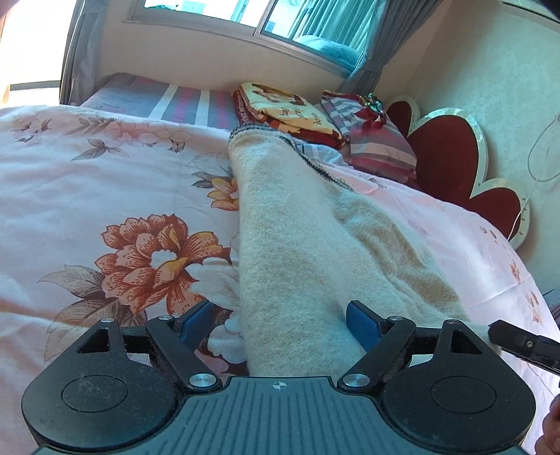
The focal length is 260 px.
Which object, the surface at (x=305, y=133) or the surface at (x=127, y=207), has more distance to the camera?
The surface at (x=305, y=133).
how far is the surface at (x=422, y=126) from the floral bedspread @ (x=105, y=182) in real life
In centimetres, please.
Approx. 183.0 cm.
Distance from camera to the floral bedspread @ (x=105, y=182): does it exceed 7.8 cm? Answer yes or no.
Yes.
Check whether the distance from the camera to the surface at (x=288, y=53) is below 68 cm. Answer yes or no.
No.
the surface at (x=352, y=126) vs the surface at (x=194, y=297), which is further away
The surface at (x=352, y=126).
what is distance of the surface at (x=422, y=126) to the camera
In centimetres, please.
Approx. 144.6 cm.
